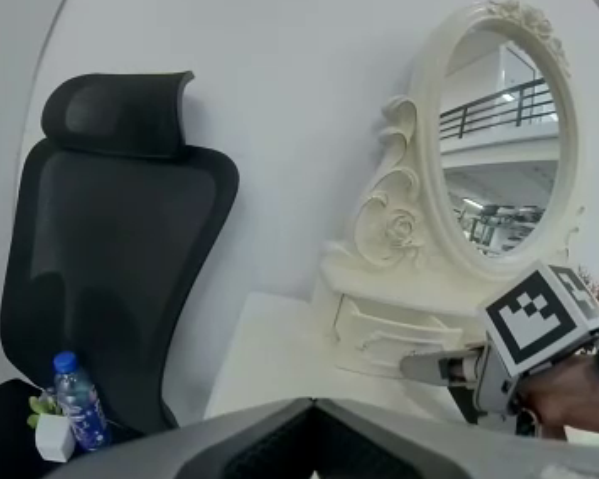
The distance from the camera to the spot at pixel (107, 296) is 37.5 centimetres.
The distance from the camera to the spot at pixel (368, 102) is 49.5 centimetres.
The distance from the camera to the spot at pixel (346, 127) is 50.5 centimetres.
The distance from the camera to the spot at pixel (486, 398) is 14.7 centimetres.
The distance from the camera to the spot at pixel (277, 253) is 53.7 centimetres.
